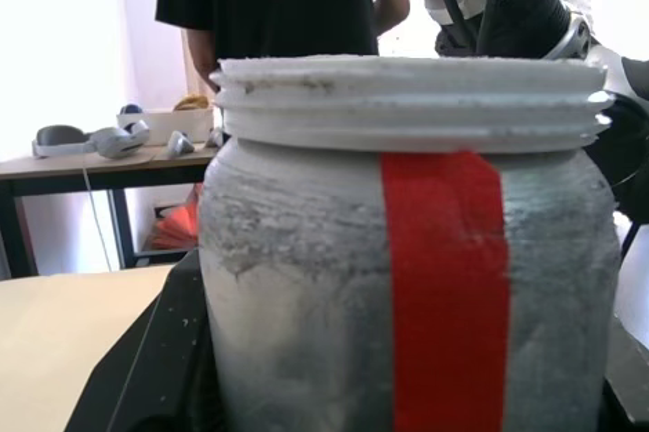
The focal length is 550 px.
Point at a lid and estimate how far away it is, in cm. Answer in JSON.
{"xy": [361, 104], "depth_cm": 5.7}
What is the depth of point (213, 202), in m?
0.064
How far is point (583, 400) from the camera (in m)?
0.060
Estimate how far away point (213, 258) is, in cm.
6.2
